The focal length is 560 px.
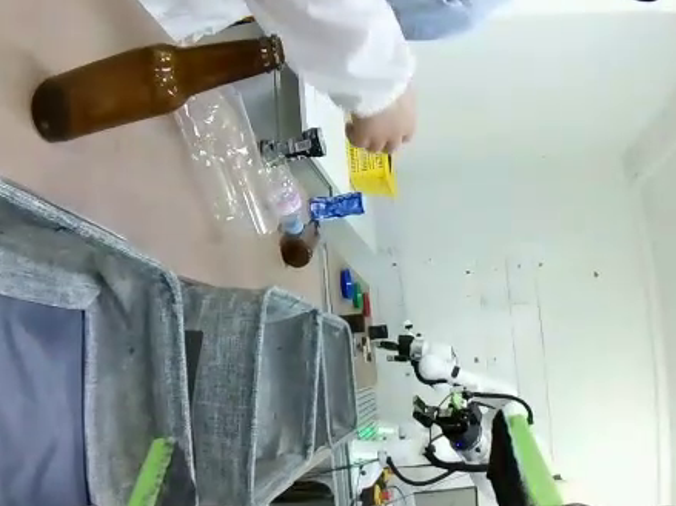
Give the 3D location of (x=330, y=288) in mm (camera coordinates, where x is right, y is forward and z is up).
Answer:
(-29, 2153, -136)

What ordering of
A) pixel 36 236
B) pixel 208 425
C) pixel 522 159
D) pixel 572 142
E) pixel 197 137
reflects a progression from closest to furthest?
pixel 36 236 < pixel 208 425 < pixel 197 137 < pixel 572 142 < pixel 522 159

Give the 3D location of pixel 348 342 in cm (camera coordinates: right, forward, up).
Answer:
(2.3, 113.1, -18.2)

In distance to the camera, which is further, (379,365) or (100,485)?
(379,365)

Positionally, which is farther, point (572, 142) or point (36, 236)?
point (572, 142)

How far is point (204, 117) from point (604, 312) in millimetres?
3345

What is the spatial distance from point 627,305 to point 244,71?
142.05 inches

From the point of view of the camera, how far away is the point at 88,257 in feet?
1.252

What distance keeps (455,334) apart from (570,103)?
1679 mm

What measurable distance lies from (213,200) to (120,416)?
14.22 inches

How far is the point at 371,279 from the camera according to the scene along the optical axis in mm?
3806

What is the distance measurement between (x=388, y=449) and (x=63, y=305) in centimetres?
200.1

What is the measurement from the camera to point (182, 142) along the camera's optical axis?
25.26 inches

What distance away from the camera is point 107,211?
463 mm

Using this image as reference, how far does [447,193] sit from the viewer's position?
12.320 feet

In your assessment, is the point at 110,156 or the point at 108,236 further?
the point at 110,156

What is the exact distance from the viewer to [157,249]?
21.76 inches

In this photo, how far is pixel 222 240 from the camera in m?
0.727

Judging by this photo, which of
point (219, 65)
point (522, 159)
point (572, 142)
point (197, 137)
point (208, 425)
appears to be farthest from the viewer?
point (522, 159)

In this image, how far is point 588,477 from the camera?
3.272 meters

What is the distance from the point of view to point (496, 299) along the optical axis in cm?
359.5

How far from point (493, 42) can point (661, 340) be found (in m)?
2.278

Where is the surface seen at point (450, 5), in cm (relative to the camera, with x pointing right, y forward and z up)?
(23.3, 106.2, 51.2)
